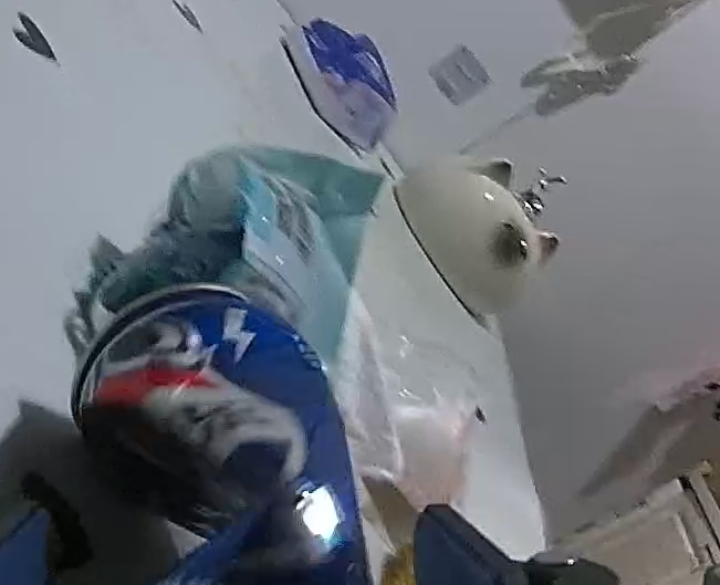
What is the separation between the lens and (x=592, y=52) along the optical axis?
942 millimetres

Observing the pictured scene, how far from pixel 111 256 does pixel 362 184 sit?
0.300 feet

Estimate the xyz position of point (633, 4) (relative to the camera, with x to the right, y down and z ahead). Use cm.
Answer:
(33.7, -34.4, 91.7)

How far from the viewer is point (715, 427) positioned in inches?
43.85

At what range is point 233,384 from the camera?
6.41 inches

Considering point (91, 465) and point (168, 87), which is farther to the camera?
point (168, 87)

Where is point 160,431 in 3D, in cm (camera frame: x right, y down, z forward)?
(-3.9, 2.8, 16.0)

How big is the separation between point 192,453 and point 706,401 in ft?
3.549

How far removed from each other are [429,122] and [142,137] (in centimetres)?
67.1

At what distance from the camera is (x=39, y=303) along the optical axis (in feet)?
0.709

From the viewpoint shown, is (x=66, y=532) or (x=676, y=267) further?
(x=676, y=267)

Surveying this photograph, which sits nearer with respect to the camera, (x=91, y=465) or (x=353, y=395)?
(x=91, y=465)

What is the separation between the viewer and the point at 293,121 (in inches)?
25.23

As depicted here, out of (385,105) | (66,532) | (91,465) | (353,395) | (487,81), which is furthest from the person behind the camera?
(487,81)

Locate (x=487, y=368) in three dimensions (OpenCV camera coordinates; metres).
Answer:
(0.123, 0.072, 0.786)

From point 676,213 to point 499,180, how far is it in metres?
0.325

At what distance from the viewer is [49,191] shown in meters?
0.254

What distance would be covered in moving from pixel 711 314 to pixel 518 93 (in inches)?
15.73

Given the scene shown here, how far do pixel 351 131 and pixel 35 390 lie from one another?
1.954ft

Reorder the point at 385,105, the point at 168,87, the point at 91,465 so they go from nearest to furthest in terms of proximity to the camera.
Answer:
the point at 91,465, the point at 168,87, the point at 385,105

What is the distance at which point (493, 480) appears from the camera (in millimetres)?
583

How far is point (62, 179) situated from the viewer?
0.877ft

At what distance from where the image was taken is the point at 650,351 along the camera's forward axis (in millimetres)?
1076
